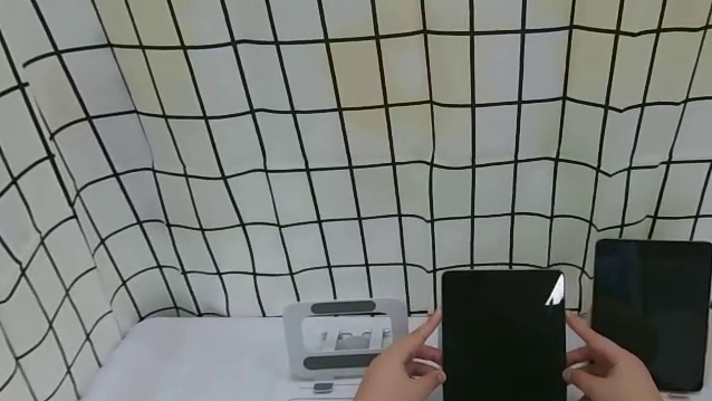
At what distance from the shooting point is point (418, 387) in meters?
0.543

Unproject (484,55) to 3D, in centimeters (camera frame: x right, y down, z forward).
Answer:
(13.4, -16.9, 55.6)

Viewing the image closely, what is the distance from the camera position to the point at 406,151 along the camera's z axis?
2.124 feet

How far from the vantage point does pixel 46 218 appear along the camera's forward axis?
611mm

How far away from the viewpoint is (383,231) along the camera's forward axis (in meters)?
0.718

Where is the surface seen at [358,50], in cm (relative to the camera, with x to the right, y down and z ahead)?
(0.4, -17.5, 57.4)

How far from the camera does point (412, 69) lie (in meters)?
0.582

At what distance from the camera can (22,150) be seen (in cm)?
57.1

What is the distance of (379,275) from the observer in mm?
751

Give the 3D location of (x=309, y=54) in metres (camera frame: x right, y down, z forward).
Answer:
(-0.047, -0.170, 0.582)

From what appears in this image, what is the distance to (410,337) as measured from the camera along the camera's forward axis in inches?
22.10

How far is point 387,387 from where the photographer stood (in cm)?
52.3
